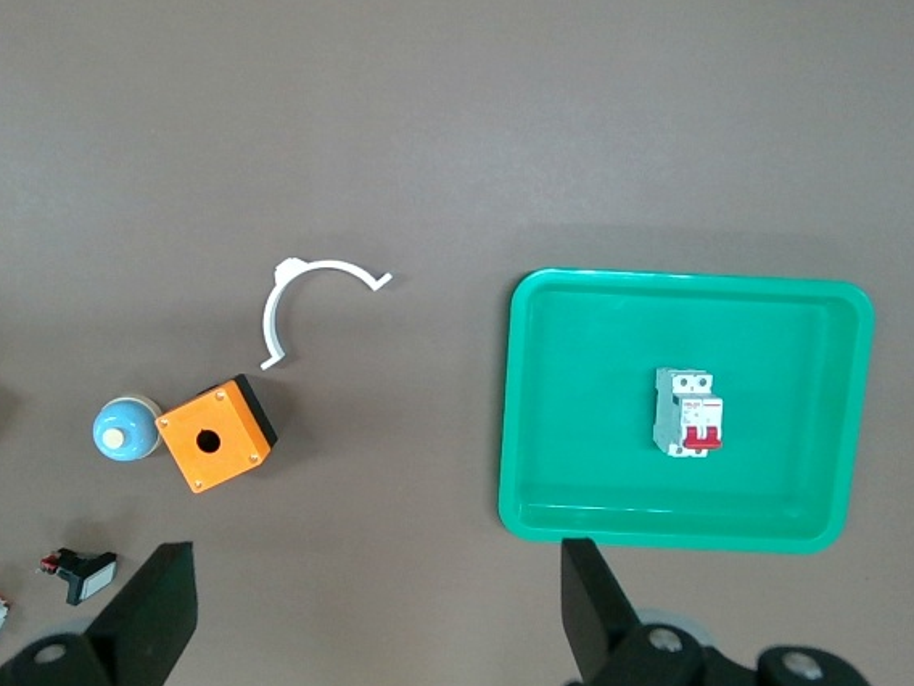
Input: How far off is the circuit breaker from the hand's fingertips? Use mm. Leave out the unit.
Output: 449
